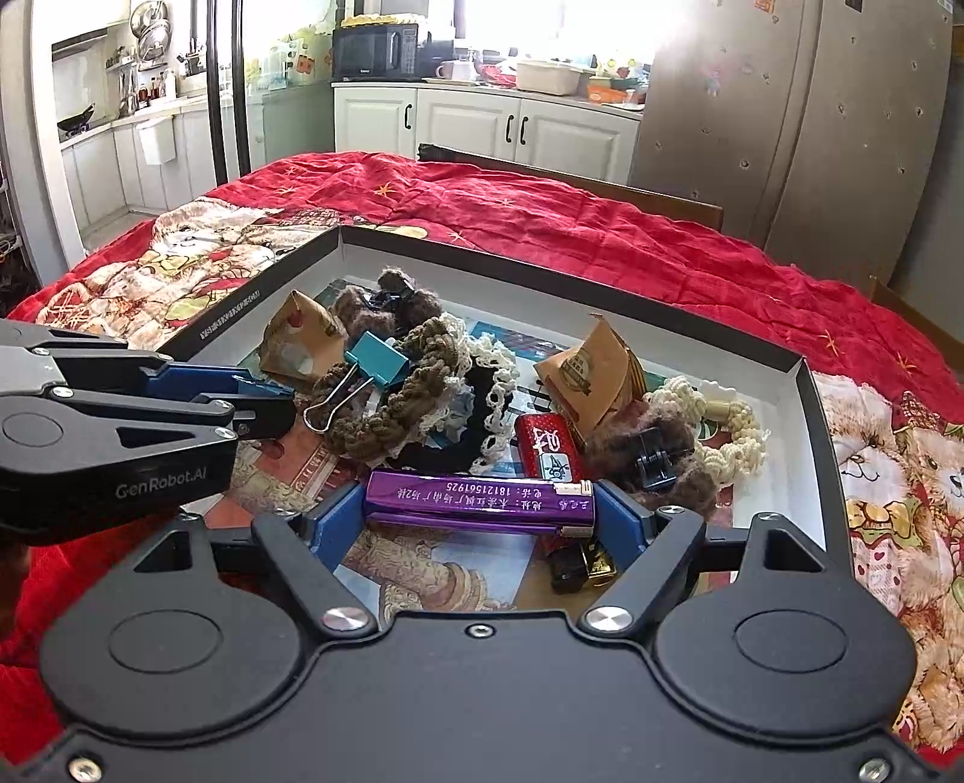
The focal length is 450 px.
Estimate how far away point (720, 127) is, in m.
0.948
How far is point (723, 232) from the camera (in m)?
1.113
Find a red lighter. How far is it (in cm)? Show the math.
Location: (549, 449)
Edges: (520, 456), (574, 443)
Apparent size = sqrt((574 - 520)^2 + (456 - 443)^2) = 56 px
True size ≈ 2.4 cm
Depth = focal length * true size / apparent size = 450 * 2.4 / 56 = 19.3 cm
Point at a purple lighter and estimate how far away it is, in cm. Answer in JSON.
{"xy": [479, 503], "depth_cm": 13.2}
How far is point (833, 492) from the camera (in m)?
0.148
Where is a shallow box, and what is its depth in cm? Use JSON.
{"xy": [808, 386], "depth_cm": 20.2}
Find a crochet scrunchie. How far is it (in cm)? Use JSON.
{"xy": [416, 386], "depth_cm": 16.9}
